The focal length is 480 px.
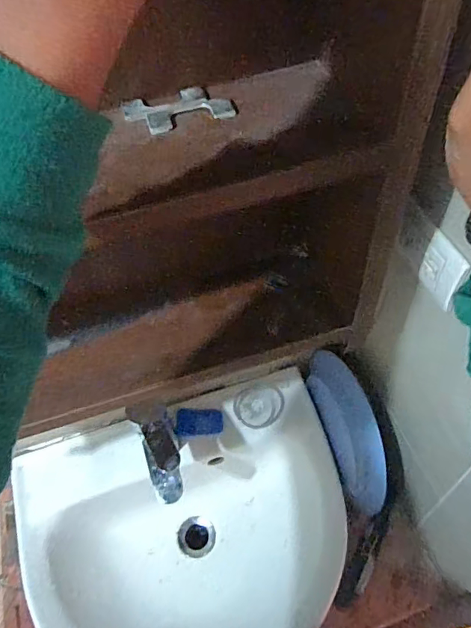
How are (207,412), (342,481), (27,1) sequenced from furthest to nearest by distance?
(207,412)
(342,481)
(27,1)

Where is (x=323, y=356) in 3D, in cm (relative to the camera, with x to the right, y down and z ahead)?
(13.5, 6.5, 73.2)

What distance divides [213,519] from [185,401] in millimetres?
195

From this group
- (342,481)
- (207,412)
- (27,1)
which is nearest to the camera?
(27,1)

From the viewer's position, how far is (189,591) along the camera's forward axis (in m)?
0.709

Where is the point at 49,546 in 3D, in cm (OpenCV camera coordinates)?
(-26.0, 32.6, 66.9)

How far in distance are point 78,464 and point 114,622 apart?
0.219 meters

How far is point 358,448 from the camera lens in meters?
0.664

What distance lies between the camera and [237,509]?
0.761 m

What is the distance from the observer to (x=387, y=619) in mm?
641

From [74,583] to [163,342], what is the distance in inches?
16.18

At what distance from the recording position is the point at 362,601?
639mm

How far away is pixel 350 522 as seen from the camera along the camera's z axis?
25.83 inches

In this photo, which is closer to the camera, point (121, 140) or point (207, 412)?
point (121, 140)

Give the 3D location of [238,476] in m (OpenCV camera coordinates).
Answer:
(0.004, 0.265, 0.778)

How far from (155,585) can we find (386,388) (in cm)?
44.7

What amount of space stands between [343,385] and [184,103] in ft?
1.530

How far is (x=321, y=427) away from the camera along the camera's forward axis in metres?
0.725

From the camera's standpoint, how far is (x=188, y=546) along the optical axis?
74.7cm

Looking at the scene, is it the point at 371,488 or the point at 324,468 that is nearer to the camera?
the point at 371,488

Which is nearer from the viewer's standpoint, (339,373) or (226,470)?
(339,373)

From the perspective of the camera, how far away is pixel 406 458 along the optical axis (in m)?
0.677

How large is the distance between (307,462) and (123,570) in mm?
315
